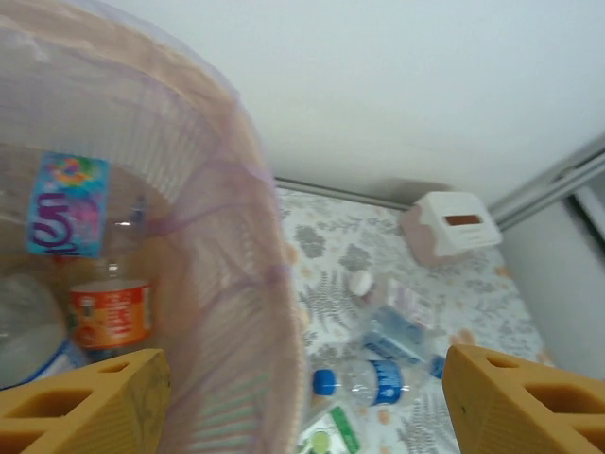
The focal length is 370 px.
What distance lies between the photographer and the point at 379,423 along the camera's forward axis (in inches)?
19.62

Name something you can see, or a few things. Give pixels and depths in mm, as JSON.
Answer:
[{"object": "orange-label bottle", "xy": [108, 313], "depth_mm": 271}, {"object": "small white-pink slotted box", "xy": [455, 223], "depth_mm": 707}, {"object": "bin", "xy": [235, 189], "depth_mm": 204}]

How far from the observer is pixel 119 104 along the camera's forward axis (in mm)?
226

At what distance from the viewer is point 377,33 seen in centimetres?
47.6

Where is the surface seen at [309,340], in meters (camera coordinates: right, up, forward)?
(0.015, -0.156, 0.511)

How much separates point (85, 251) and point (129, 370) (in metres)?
0.179

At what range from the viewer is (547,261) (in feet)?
3.039

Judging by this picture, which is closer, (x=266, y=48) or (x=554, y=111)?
(x=266, y=48)

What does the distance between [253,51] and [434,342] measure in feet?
1.752

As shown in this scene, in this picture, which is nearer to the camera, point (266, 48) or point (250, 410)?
point (250, 410)

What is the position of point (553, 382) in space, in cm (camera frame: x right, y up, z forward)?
(4.9, -3.0, 7.0)

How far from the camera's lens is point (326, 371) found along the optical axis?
1.501 ft

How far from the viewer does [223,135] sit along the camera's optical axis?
21.3 cm

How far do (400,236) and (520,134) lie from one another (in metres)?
0.312

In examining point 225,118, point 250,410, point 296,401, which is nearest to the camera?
point 296,401

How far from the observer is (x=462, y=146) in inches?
28.59

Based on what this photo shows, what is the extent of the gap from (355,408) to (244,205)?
0.401 metres

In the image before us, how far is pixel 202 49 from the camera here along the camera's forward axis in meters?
0.451
